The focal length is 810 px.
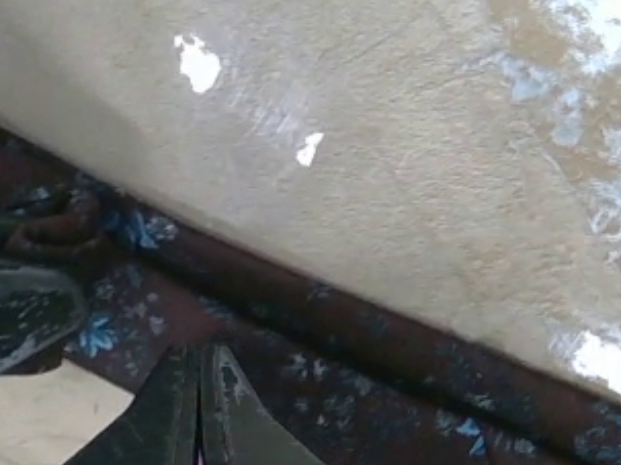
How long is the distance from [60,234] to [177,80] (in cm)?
3.8

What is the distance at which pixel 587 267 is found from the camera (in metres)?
0.155

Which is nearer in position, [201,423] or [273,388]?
[201,423]

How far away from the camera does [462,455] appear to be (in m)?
0.161

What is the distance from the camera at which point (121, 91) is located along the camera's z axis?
0.526ft

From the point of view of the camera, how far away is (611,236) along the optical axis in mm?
153

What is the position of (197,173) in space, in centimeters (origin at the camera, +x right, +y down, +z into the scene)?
(-2.3, -1.2, 16.3)

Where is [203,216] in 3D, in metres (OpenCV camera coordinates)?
(-0.022, -0.003, 0.166)

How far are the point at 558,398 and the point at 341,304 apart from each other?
1.77 inches

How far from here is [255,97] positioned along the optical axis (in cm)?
15.6

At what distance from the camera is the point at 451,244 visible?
0.520 feet

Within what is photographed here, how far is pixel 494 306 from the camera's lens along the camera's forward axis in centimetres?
16.1

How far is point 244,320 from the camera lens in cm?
16.3

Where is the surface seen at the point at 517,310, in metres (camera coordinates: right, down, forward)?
(0.039, 0.015, 0.160)

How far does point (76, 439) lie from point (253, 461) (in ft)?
0.382

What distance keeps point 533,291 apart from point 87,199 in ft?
0.293

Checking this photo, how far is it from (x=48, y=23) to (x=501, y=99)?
89 mm

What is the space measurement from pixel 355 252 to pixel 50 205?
62 millimetres

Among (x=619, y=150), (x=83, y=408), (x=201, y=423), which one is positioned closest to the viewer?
(x=201, y=423)

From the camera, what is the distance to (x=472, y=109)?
15.0cm

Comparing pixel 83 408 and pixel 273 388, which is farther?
pixel 83 408

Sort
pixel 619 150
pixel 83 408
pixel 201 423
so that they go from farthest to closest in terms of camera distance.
pixel 83 408 > pixel 619 150 > pixel 201 423

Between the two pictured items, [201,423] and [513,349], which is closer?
[201,423]
